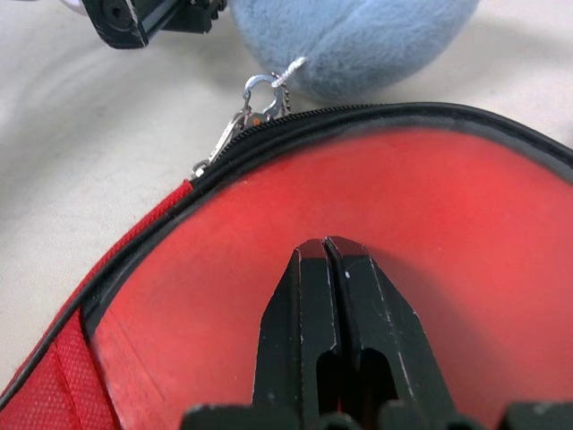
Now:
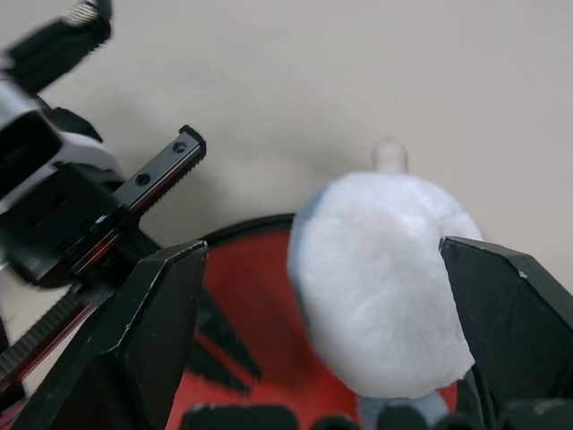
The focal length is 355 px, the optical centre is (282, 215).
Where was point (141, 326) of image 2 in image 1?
on the gripper
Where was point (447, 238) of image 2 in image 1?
on the gripper
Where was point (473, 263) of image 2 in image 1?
on the gripper
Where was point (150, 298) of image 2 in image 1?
on the gripper
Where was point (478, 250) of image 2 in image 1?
on the gripper
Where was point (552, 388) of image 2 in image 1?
on the gripper
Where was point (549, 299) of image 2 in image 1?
on the gripper
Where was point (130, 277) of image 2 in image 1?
on the gripper
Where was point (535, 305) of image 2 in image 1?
on the gripper
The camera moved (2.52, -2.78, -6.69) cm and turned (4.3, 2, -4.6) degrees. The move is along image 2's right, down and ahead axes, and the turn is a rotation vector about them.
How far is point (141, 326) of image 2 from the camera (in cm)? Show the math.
Match in image 1: it moves with the camera, so can't triangulate
Depth ≈ 6.2 cm
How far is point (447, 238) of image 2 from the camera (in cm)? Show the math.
Match in image 1: it moves with the camera, so can't triangulate
Depth ≈ 10.2 cm
